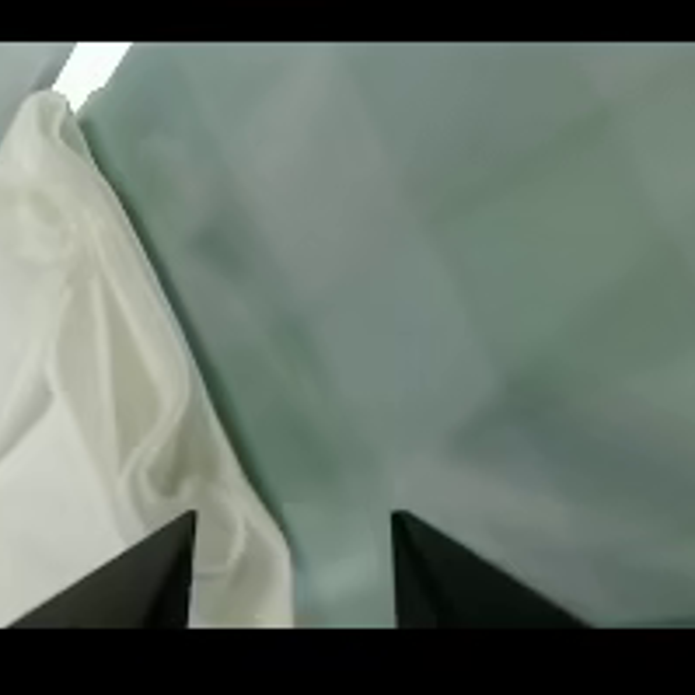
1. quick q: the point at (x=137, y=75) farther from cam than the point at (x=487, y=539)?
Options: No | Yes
Yes
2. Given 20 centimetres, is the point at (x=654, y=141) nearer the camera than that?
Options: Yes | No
Yes
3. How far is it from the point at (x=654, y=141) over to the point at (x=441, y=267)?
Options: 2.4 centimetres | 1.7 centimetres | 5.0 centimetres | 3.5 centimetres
5.0 centimetres
